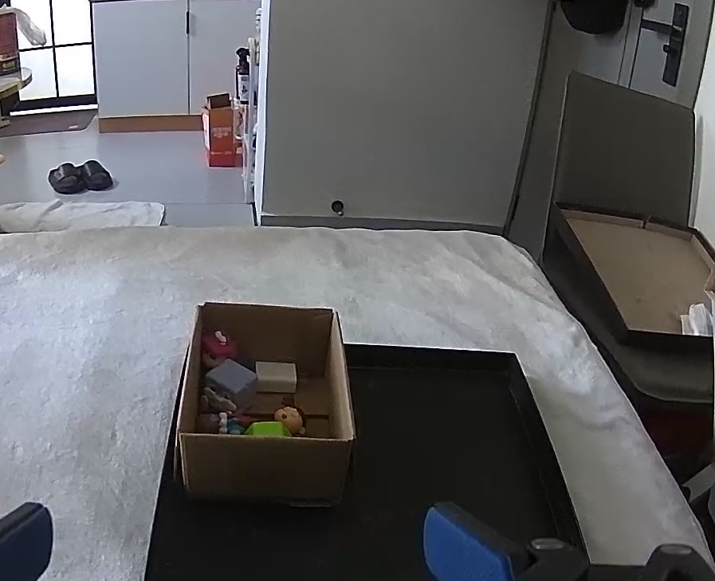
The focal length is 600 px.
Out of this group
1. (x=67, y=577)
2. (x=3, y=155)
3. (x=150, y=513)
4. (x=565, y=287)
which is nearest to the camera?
(x=67, y=577)

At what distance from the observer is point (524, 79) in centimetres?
191.0

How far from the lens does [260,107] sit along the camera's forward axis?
6.178 ft

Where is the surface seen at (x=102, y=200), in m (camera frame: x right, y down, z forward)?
(-0.972, -0.372, 2.139)

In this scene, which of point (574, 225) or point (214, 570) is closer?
point (214, 570)

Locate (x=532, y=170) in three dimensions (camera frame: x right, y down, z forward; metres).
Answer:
(0.634, -0.433, 2.042)

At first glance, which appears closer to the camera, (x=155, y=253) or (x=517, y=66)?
(x=155, y=253)

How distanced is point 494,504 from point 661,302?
63.8cm

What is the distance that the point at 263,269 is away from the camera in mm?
924

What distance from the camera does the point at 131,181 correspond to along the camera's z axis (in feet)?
7.63

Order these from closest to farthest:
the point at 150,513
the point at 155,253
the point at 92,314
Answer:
the point at 150,513, the point at 92,314, the point at 155,253

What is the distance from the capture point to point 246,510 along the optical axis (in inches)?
20.37

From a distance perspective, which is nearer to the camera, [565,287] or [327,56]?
[565,287]

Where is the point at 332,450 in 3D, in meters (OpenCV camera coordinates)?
(-0.019, 0.133, 0.483)

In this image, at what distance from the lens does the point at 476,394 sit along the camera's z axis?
0.72 m

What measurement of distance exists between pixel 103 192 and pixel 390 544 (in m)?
2.09

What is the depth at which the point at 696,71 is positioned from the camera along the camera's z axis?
1147 mm

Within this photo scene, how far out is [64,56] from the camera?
9.707 feet

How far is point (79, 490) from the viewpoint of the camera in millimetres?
502

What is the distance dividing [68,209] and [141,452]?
171.9 cm

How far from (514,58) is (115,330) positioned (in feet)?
5.43

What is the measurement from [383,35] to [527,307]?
1198 millimetres

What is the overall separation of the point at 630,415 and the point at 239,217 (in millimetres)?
1699
